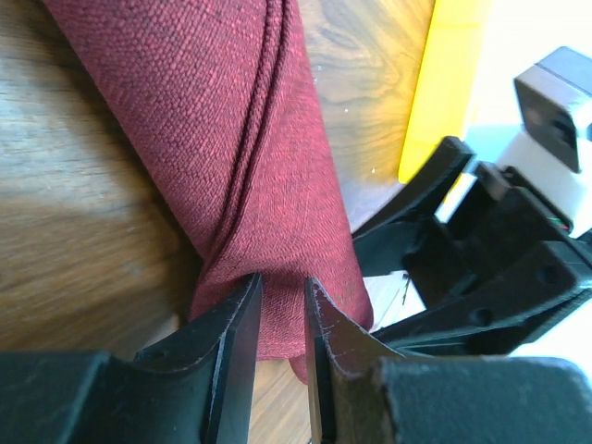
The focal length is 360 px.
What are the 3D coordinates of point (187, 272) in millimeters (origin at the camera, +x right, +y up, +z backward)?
(-44, -18, -137)

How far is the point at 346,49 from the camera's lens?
0.214m

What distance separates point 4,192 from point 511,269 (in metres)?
0.176

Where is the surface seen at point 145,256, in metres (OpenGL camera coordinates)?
(-0.051, -0.010, -0.117)

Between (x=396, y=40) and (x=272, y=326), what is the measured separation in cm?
26.2

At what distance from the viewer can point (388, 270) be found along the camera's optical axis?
248 millimetres

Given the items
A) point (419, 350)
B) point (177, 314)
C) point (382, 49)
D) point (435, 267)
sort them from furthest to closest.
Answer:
1. point (382, 49)
2. point (435, 267)
3. point (419, 350)
4. point (177, 314)

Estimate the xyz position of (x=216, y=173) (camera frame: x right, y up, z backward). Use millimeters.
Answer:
(-24, 15, -102)

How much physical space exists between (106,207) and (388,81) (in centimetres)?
27.0

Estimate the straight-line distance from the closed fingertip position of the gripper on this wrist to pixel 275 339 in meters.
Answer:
0.027

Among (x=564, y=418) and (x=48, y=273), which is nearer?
(x=564, y=418)

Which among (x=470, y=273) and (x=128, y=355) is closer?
(x=128, y=355)

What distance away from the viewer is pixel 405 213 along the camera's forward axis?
0.210 m

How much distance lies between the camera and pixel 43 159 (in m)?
0.082

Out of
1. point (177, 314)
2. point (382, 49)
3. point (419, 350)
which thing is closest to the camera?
point (177, 314)

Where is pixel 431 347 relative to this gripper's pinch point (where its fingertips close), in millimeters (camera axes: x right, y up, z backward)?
(74, -38, -35)

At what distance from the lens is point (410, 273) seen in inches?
9.66

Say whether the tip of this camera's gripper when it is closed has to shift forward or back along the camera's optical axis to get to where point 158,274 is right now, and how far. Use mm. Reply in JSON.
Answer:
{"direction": "back", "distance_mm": 24}

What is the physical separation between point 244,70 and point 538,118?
0.462 feet

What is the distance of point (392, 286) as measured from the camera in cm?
63.6

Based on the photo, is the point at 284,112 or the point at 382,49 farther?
the point at 382,49

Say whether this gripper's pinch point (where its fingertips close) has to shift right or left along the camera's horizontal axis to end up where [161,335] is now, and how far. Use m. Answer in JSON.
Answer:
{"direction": "left", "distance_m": 0.044}

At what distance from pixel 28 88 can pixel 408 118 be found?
38.5 centimetres

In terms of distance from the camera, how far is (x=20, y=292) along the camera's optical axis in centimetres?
8.5

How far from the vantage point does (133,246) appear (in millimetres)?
112

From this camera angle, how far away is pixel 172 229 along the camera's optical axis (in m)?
0.125

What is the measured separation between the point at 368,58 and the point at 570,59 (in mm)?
133
